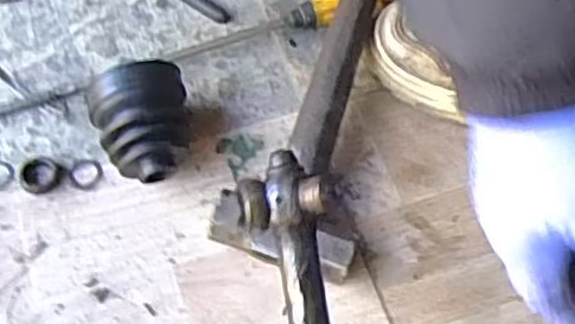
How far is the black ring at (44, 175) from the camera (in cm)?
58.4
